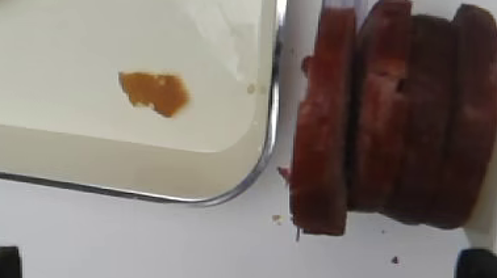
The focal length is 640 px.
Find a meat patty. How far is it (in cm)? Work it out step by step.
Location: (317, 175)
Edges: (316, 234), (327, 9)
Apparent size = √((327 - 316)² + (234 - 9)²) = 225 px
Physical size ≈ 5.7 cm
Depth = focal length × physical size / apparent size = 640 × 5.7 / 225 = 16.2 cm
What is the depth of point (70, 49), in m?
0.230
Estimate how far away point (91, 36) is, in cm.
22.7
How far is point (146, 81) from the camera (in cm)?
22.7
